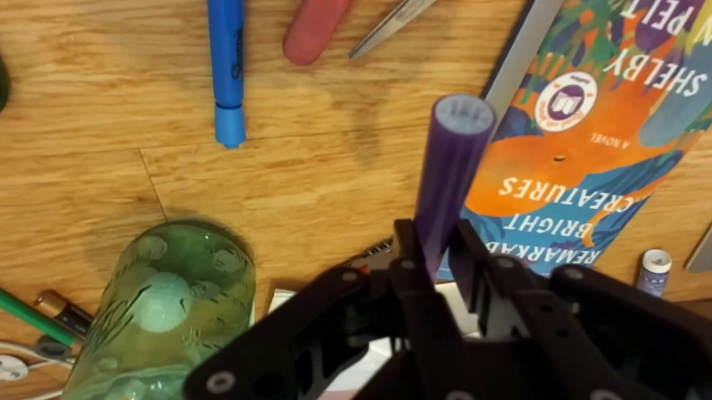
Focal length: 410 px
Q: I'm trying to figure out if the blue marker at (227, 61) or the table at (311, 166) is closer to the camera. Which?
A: The blue marker.
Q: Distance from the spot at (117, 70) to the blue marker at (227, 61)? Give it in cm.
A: 6.4 centimeters.
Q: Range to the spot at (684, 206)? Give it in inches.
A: 14.3 inches.
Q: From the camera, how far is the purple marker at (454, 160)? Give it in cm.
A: 12.1 centimeters.
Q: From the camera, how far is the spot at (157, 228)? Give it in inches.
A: 11.1 inches.
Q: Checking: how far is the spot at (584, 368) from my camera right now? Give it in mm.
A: 76 millimeters.
